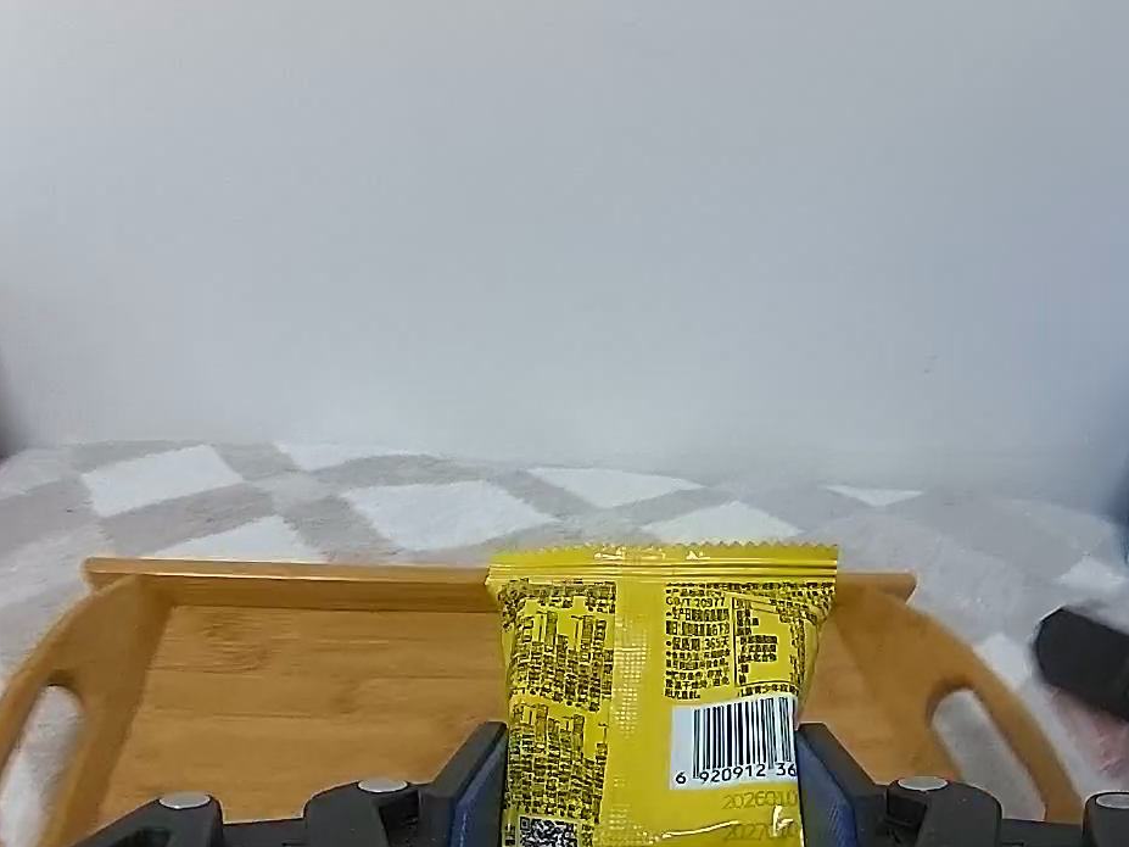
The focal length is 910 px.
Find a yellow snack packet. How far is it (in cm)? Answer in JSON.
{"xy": [661, 731], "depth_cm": 13.6}
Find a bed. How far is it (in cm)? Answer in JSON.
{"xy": [415, 501], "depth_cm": 48.8}
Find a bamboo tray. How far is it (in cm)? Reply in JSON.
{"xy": [296, 681], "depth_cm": 32.3}
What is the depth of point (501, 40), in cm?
46.1
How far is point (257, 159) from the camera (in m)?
0.472
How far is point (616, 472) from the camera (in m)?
0.607
